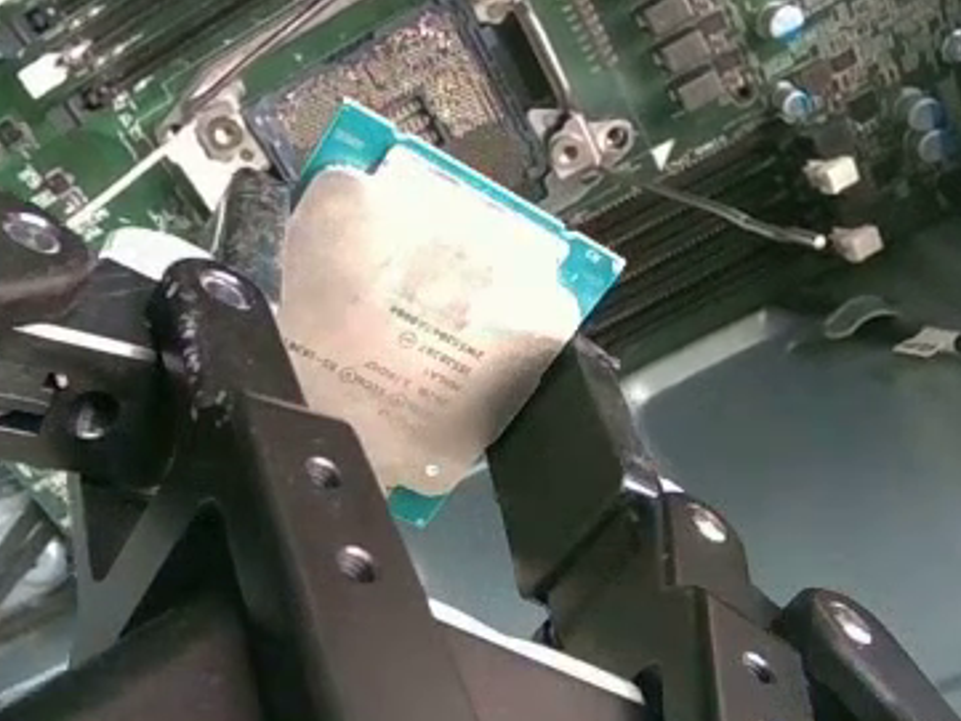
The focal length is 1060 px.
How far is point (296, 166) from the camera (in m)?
0.261
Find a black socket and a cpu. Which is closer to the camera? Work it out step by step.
Black socket: pixel (411, 97), depth: about 25.4 cm
Cpu: pixel (427, 331), depth: about 13.9 cm
Compare the depths: 13.9 < 25.4
Closer: cpu
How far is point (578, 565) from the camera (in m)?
0.126
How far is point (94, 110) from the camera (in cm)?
24.5
